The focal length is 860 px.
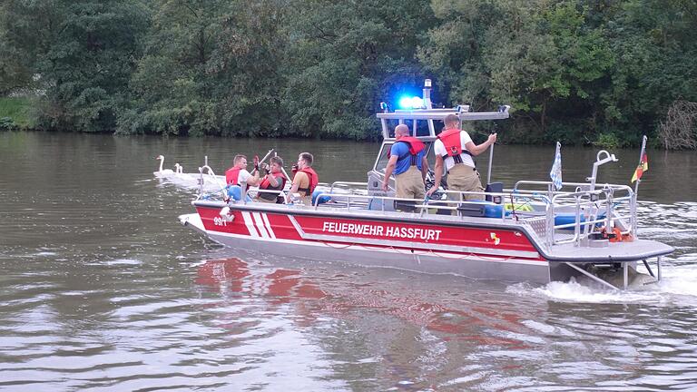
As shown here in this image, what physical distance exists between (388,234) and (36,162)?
20864 mm

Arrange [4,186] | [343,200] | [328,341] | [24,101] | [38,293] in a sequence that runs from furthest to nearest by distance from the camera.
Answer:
[24,101] → [4,186] → [343,200] → [38,293] → [328,341]

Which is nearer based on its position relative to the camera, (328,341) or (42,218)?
(328,341)

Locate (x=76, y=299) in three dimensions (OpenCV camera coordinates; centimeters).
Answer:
(-343, 131, 1089)

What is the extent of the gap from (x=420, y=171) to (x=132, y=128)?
40054mm

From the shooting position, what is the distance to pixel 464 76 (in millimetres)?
42781

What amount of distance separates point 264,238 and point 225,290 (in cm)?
249

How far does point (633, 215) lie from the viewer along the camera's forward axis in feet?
38.4

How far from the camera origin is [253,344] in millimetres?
9141

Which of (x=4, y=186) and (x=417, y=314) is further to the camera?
(x=4, y=186)

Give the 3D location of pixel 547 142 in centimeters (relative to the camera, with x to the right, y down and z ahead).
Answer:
(1000, -267, 4328)

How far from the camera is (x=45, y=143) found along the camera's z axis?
136 ft

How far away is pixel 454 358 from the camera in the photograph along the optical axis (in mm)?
8703

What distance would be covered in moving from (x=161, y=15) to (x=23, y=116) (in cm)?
1158

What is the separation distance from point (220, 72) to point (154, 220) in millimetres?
34624

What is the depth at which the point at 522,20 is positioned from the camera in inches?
1635

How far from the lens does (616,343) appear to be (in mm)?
9219

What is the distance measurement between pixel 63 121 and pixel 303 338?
158 ft

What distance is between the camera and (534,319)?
1011cm

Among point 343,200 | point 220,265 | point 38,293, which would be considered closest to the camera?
point 38,293

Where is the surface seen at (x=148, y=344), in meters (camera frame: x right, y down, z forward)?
(-2.11, 1.56, 9.09)

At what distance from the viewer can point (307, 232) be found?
43.8ft

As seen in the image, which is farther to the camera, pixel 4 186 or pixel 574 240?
pixel 4 186
